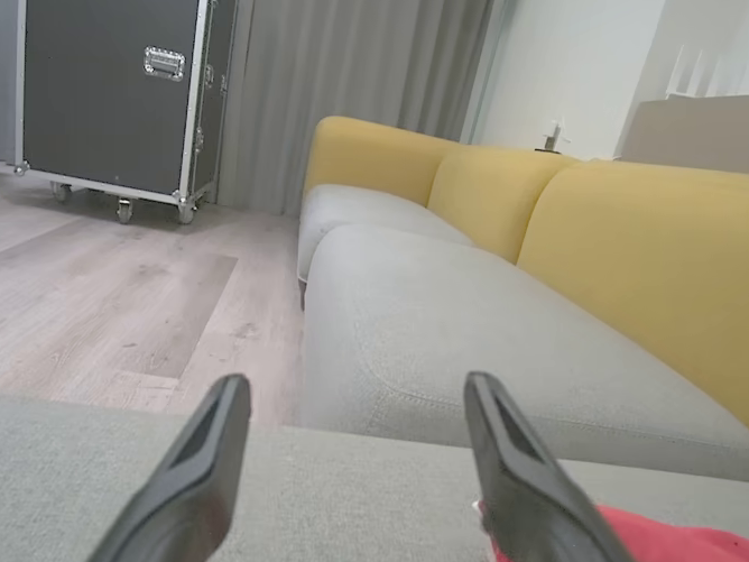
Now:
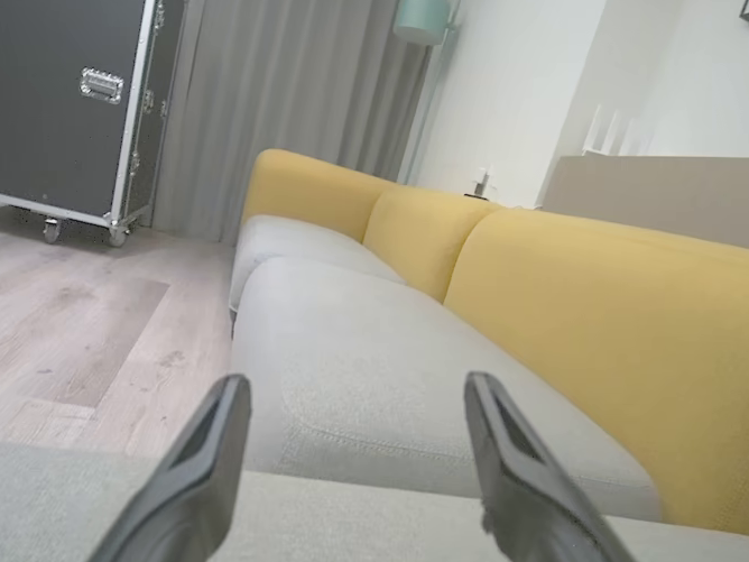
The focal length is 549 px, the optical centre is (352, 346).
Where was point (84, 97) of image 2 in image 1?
[148, 76]
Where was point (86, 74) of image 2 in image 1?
[149, 53]
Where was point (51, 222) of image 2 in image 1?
[124, 203]
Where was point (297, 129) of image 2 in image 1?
[356, 93]
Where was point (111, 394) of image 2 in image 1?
[192, 365]
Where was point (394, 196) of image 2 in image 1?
[458, 157]
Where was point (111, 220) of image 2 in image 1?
[180, 197]
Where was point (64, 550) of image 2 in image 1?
hidden
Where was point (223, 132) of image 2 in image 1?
[282, 103]
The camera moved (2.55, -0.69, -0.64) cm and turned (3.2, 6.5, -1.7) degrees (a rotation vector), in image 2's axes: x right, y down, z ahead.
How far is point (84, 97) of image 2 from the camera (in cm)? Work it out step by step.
In image 1: (148, 76)
Lens distortion: small
Corrected for the turn = (148, 76) rotated by (-3.2, -6.5, 1.7) degrees = (88, 94)
Parallax in x = 88 - 84 = 4 px, too small to triangulate
Estimated depth: about 217.3 cm
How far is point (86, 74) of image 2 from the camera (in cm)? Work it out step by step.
In image 1: (149, 53)
Lens distortion: small
Corrected for the turn = (149, 53) rotated by (-3.2, -6.5, 1.7) degrees = (91, 71)
Parallax in x = 91 - 86 = 5 px, too small to triangulate
Estimated depth: about 215.0 cm
